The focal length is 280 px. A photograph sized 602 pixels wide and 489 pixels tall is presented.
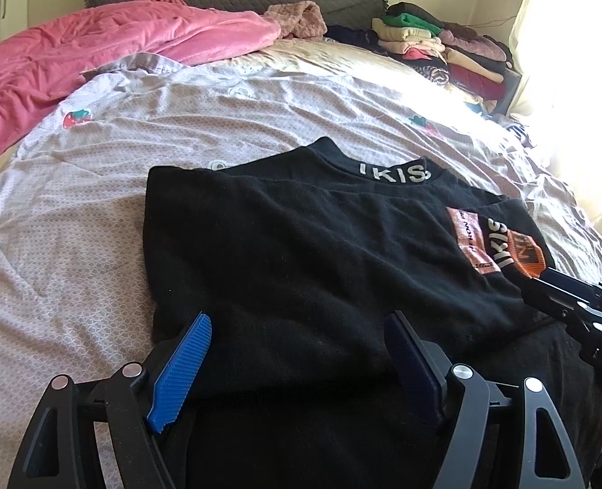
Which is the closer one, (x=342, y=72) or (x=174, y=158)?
(x=174, y=158)

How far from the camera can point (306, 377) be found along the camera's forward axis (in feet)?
0.350

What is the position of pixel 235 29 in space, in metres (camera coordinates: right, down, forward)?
(-0.198, -0.667, 0.643)

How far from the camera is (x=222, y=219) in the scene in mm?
154

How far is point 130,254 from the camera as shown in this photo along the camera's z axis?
153 millimetres

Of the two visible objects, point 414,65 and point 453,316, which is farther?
point 414,65

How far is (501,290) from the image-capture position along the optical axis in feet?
0.562

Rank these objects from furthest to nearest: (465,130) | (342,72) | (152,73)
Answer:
(342,72) → (465,130) → (152,73)

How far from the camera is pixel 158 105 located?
299 millimetres

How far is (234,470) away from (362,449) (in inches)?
2.25

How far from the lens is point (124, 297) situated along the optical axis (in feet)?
0.436

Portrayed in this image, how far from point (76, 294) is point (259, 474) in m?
0.144

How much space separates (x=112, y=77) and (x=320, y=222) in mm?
542

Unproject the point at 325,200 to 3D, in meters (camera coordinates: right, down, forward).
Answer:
(0.017, -0.031, 0.189)

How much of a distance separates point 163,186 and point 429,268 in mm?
187

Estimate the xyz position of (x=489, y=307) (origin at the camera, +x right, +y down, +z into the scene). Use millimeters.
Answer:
(129, 42, 152)

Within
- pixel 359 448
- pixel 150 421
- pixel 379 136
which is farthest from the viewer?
pixel 379 136

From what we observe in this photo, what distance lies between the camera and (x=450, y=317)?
0.138m

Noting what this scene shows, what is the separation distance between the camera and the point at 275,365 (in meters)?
0.105

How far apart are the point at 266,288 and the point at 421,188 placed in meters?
0.193

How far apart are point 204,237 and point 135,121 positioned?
0.797 feet

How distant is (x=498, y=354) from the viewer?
0.453 feet

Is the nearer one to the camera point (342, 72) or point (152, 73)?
point (152, 73)
